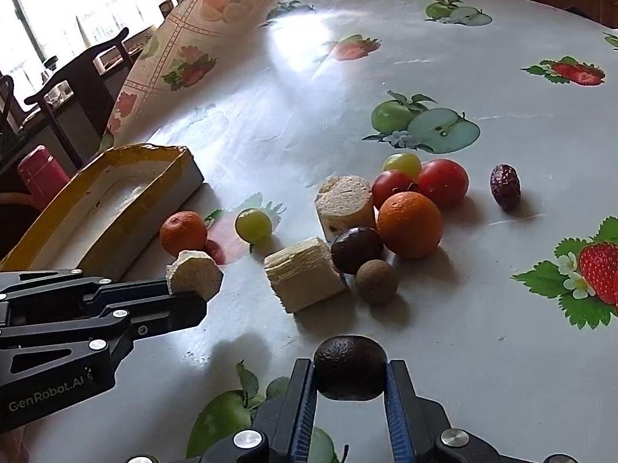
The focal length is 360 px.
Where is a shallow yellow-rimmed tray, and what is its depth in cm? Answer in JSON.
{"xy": [117, 202], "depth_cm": 34.9}
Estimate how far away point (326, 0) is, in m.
0.44
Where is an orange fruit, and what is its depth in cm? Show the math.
Pixel: (408, 219)
Edge pixels: (386, 201), (434, 249)
Apparent size = √((434 − 386)² + (249 − 201)²) = 68 px
Real size ≈ 3.5 cm
Distance = focal length × real size / apparent size = 360 × 3.5 / 68 = 18.5 cm
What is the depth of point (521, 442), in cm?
11.7
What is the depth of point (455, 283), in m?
0.18
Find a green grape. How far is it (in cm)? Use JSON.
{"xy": [254, 226], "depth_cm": 23.1}
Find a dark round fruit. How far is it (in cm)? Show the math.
Pixel: (349, 362)
Edge pixels: (350, 335), (350, 399)
Apparent size = 399 − 335 = 64 px
Real size ≈ 2.2 cm
Distance = focal length × real size / apparent size = 360 × 2.2 / 64 = 12.4 cm
